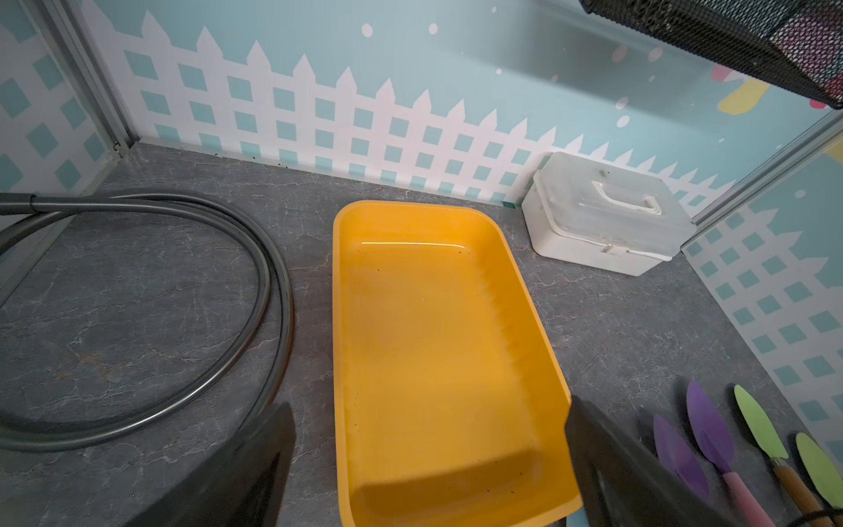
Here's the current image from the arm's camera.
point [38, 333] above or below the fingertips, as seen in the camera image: Above.
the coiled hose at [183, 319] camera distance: 320 millimetres.
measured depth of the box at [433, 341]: 387 millimetres.
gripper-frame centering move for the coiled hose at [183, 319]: 264 millimetres left and 114 millimetres down.
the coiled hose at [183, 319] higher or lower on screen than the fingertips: Higher.
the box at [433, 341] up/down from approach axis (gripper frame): 180 millimetres down.
